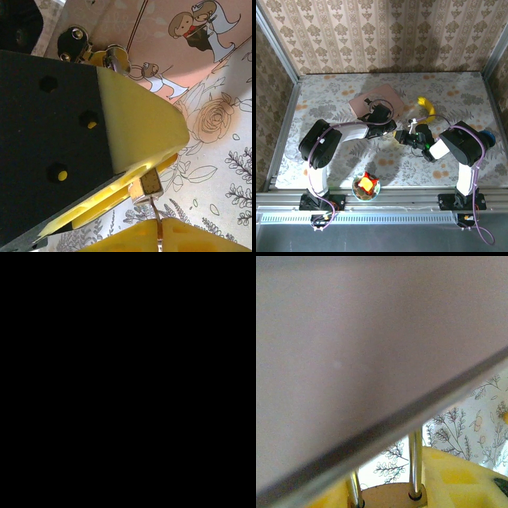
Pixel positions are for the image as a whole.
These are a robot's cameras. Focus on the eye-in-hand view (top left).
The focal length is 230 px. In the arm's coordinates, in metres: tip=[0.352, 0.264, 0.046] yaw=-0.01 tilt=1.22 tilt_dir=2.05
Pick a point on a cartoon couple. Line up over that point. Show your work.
Cartoon couple: at (202, 26)
Where the gripper would land: (159, 230)
Offset right in the image ≈ 0.037 m
Offset up in the image ≈ 0.093 m
Image right, in the arm's axes = (cos(yaw), sin(yaw)) = (cos(-0.01), sin(-0.01)) = (1.000, -0.010)
Image up, in the arm's axes = (-sin(yaw), cos(yaw)) = (0.010, 1.000)
Move = offset right * image right + offset up * image up = 0.037 * (1.000, -0.010) + 0.093 * (0.010, 1.000) = (0.038, 0.093) m
Goal = tip + move = (0.352, 0.264) + (0.038, 0.093) = (0.390, 0.357) m
Distance to move = sqrt(0.038^2 + 0.093^2) = 0.100 m
Lined up already (within 0.02 m)? 0.100 >= 0.02, so no
